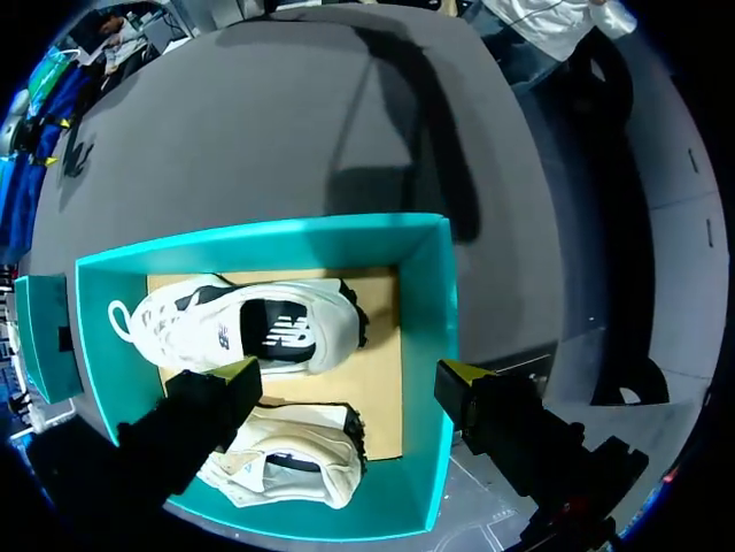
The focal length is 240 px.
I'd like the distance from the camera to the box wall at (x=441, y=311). ~14.7 cm.
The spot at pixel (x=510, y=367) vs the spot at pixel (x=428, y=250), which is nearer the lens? The spot at pixel (x=428, y=250).
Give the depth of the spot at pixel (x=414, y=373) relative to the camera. ~21.6 cm.
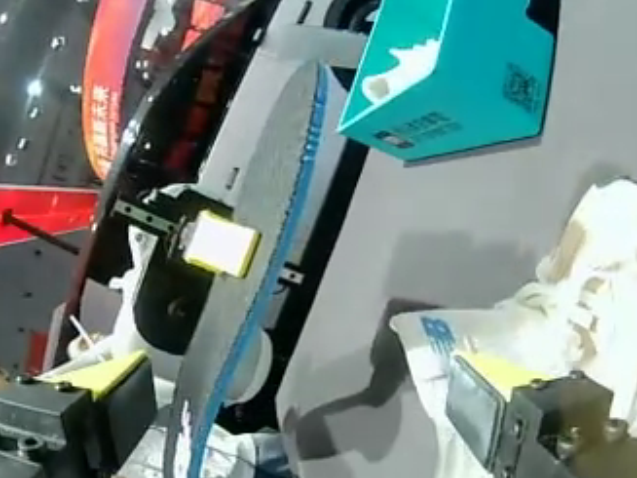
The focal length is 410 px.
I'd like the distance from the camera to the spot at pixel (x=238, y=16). ~247.0 cm.
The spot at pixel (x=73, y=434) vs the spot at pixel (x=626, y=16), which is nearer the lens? The spot at pixel (x=73, y=434).
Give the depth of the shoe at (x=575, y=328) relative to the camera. ~18.7 cm.
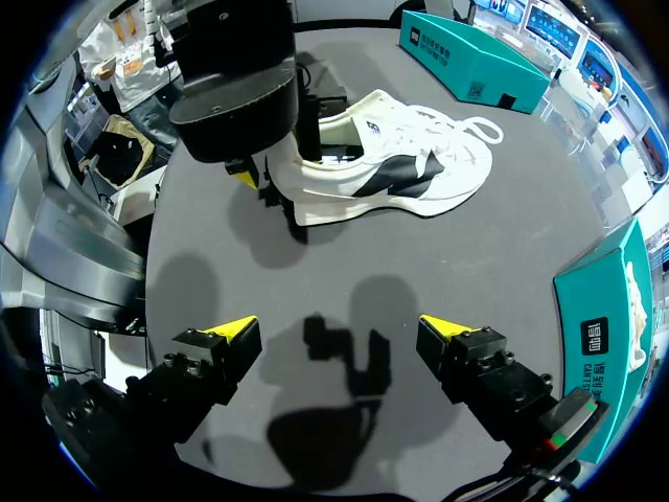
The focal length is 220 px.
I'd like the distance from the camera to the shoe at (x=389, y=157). ~19.1 cm.
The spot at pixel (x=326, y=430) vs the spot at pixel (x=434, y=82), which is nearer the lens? The spot at pixel (x=326, y=430).
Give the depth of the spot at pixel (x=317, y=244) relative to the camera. ~25.4 cm.
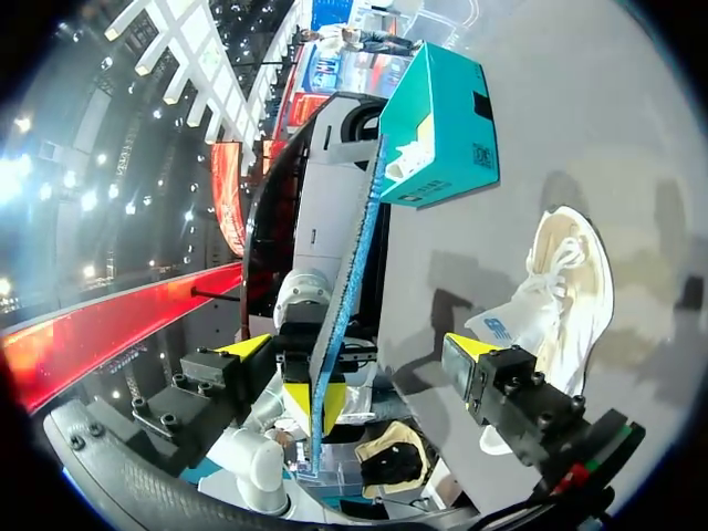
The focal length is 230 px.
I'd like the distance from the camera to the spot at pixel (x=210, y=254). ~558.2 cm.
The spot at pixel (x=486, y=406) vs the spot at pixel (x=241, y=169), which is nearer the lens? The spot at pixel (x=486, y=406).
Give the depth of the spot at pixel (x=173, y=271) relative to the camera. ~442.7 cm.
